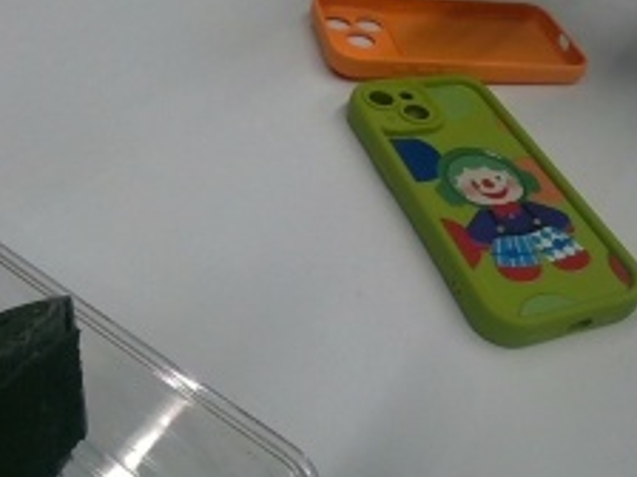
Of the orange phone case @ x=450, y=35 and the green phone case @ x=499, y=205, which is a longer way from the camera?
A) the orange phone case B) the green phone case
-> A) the orange phone case
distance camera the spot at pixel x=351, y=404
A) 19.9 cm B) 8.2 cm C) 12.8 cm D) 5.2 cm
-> A) 19.9 cm
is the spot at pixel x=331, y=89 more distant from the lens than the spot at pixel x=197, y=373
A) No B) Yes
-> B) Yes
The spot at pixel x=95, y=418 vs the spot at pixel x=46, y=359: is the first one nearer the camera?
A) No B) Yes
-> A) No
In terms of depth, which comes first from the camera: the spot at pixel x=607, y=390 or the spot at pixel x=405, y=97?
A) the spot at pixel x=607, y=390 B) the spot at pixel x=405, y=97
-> A) the spot at pixel x=607, y=390
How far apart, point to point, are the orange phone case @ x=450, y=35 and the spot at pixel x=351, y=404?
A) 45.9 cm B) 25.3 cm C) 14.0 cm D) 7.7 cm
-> B) 25.3 cm
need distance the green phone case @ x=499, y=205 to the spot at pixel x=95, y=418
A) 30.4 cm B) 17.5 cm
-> B) 17.5 cm
